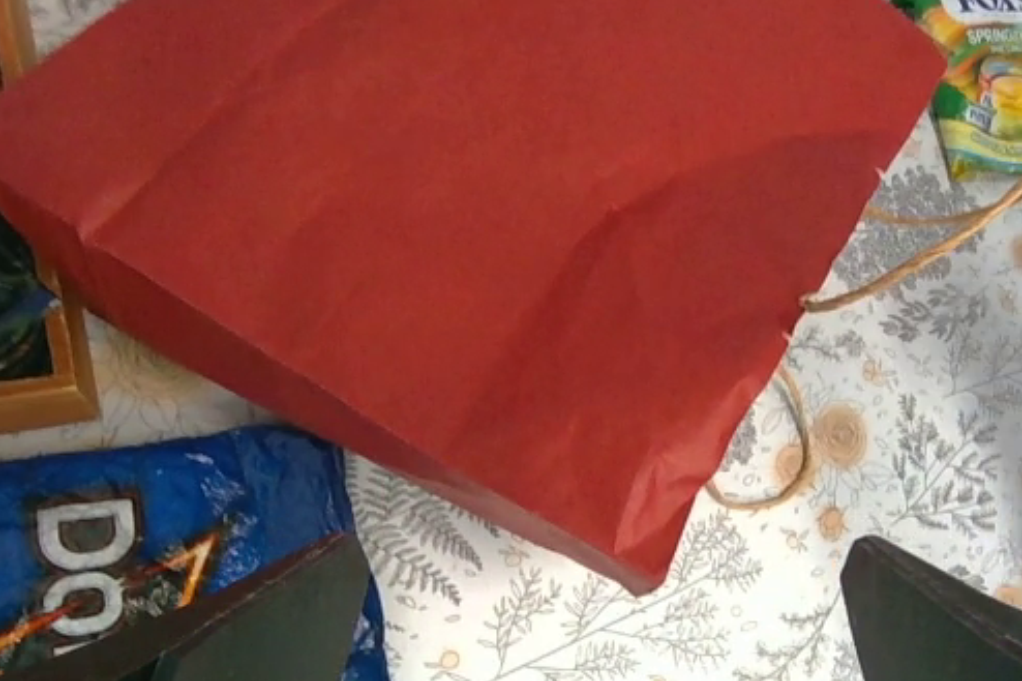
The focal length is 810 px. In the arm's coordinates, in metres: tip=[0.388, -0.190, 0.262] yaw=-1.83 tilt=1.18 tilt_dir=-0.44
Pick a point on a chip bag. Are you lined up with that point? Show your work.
Chip bag: pixel (81, 543)
Spot straight below the gripper: (393, 621)
Gap right in the picture: about -0.122 m
Gap up in the picture: about 0.024 m
Picture right, in the arm's axes = (cos(yaw), sin(yaw)) = (cos(-1.83), sin(-1.83)) = (-0.256, -0.967)
Picture up, in the arm's axes = (-sin(yaw), cos(yaw)) = (0.967, -0.256)
Move = gap right * picture right + gap up * picture up = -0.122 * (-0.256, -0.967) + 0.024 * (0.967, -0.256) = (0.054, 0.112) m
Goal = tip + move = (0.388, -0.190) + (0.054, 0.112) = (0.442, -0.078) m
Length of the move = sqrt(0.054^2 + 0.112^2) = 0.124 m
Lined up (within 0.02 m)? 0.124 >= 0.02, so no
